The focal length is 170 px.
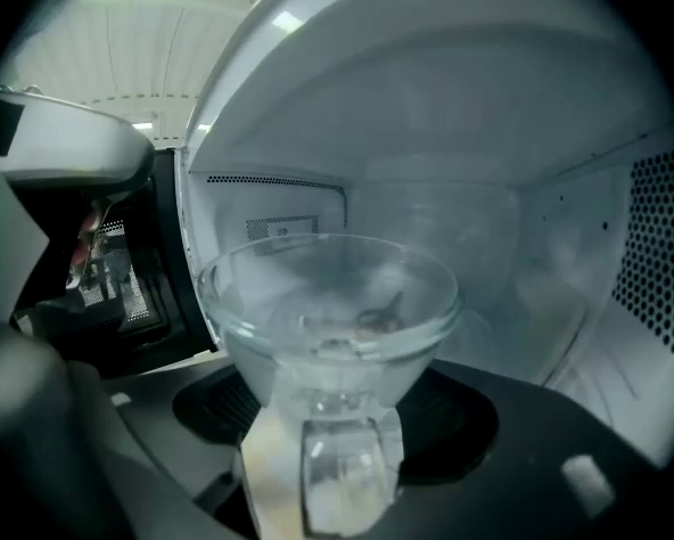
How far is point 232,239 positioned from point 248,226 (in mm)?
29

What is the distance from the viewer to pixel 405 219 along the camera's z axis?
26.0cm

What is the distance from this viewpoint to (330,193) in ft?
0.934

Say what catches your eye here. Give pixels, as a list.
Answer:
- clear glass cup (329, 313)

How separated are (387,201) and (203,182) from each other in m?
0.254

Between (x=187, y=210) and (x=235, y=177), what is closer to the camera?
(x=187, y=210)

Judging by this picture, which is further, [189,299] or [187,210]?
[189,299]

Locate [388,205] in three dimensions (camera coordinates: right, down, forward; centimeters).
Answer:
(8.6, -10.7, 26.9)

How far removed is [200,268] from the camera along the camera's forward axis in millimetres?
148

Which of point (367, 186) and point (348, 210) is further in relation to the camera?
point (348, 210)

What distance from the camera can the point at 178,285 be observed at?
139 mm

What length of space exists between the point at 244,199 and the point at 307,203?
0.109 metres

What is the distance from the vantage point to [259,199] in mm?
195

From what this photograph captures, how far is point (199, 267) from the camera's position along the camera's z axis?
0.147m

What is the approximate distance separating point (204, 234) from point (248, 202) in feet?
0.220

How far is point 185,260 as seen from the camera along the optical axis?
0.140 meters

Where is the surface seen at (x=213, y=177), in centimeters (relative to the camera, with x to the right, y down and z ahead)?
(-12.0, -9.1, 13.3)

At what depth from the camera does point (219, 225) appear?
0.512 ft
